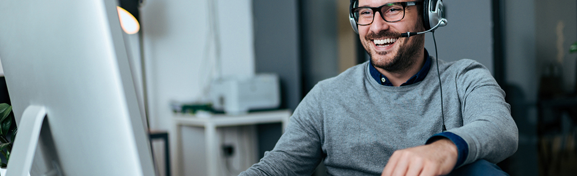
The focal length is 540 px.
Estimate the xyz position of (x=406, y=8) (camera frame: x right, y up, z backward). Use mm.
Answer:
(278, 187, -1245)

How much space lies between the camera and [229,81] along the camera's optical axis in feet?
11.8

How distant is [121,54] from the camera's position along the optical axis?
48 centimetres

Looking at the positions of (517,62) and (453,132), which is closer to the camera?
(453,132)

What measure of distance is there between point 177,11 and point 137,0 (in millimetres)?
482

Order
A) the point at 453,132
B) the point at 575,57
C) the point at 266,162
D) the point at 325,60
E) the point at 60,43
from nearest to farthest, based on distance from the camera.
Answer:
the point at 60,43
the point at 453,132
the point at 266,162
the point at 575,57
the point at 325,60

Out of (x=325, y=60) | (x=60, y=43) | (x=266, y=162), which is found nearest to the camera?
(x=60, y=43)

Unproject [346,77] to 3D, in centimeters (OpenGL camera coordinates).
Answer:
(15, 3, -136)

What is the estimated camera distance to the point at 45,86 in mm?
615

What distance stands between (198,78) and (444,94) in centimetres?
305

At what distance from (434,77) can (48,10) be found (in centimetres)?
91

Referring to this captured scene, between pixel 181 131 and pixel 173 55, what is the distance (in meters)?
0.55

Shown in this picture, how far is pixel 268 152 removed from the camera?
46.9 inches

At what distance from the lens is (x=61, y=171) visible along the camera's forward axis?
666mm

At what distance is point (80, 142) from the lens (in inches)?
22.2

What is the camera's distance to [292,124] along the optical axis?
1.25m

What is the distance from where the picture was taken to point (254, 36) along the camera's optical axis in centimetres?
426

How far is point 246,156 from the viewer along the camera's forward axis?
4.23 meters

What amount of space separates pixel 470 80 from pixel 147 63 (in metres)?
3.05

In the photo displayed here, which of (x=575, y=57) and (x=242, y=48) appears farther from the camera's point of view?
(x=242, y=48)

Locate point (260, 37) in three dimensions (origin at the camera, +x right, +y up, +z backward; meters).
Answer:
(-0.21, 0.40, -4.21)

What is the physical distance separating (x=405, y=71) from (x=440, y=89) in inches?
4.5

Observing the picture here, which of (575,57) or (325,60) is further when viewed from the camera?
(325,60)
